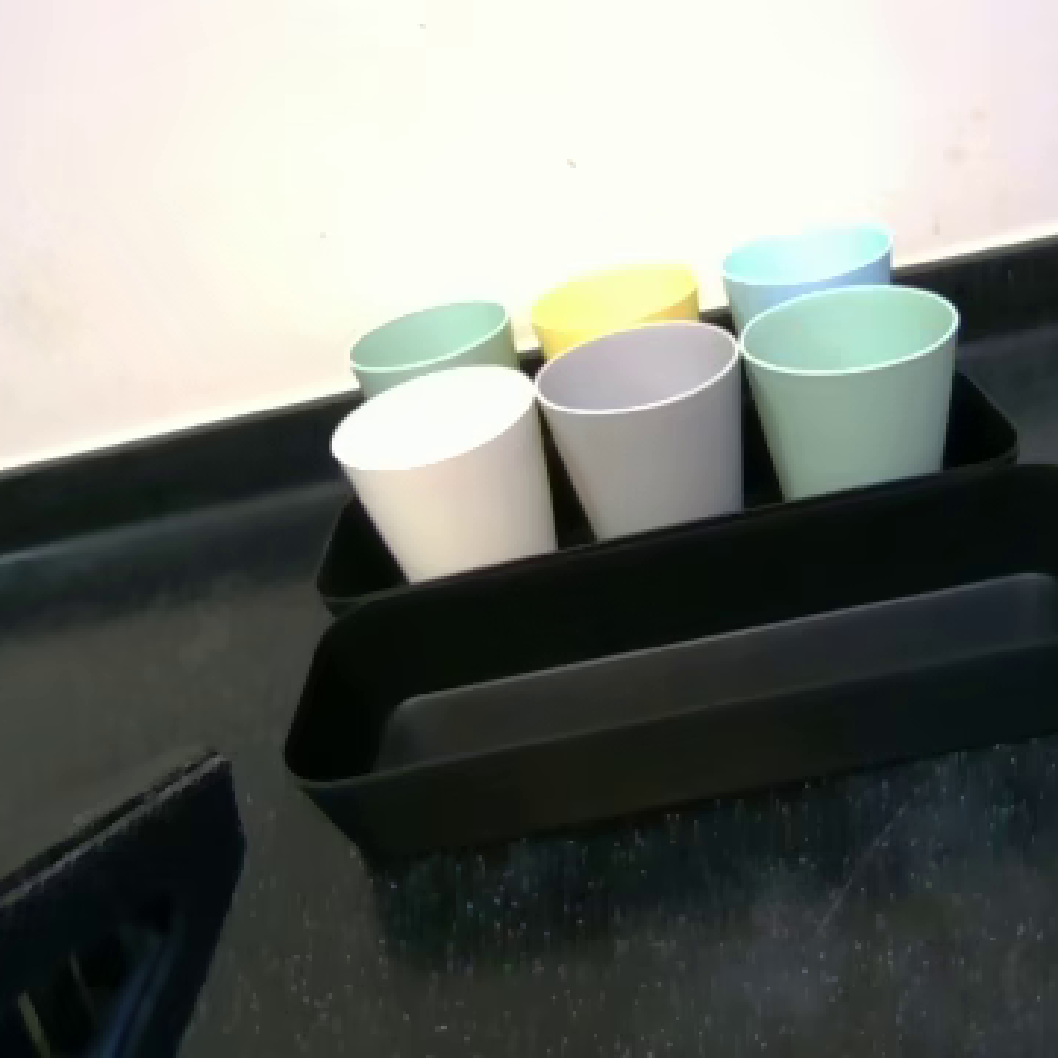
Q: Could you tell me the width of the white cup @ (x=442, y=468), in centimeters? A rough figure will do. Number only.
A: 7
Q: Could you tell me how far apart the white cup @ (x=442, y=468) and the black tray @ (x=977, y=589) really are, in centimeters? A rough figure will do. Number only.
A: 21
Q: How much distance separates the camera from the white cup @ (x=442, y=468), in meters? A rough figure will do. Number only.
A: 0.35
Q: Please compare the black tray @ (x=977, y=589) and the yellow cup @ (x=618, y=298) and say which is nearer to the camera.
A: black tray
